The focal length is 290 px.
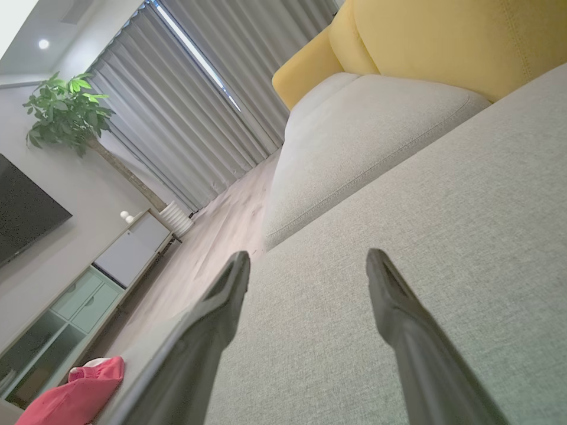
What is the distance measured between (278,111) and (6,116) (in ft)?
8.631

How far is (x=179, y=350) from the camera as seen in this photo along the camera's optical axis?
6.7 cm

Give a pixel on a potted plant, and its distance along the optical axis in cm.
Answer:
(68, 111), 292.1 cm

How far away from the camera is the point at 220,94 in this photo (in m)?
3.574

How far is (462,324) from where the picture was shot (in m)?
0.168

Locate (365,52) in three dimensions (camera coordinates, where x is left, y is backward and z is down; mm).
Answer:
(-408, -1467, -791)

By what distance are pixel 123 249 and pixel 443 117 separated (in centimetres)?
263.8

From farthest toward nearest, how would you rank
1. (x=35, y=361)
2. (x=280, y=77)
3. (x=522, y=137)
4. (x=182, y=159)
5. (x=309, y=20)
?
1. (x=182, y=159)
2. (x=309, y=20)
3. (x=280, y=77)
4. (x=35, y=361)
5. (x=522, y=137)

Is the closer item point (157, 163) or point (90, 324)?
point (90, 324)

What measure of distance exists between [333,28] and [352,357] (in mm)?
2172

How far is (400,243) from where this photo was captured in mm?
260

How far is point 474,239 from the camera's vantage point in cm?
21.0

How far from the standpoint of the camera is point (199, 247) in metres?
2.542

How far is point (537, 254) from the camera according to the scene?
17.0 centimetres

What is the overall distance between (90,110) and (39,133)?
496 millimetres

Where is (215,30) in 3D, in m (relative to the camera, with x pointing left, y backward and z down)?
(0.728, -3.311, -1.950)

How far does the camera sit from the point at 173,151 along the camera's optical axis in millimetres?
3898

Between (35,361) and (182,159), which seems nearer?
(35,361)
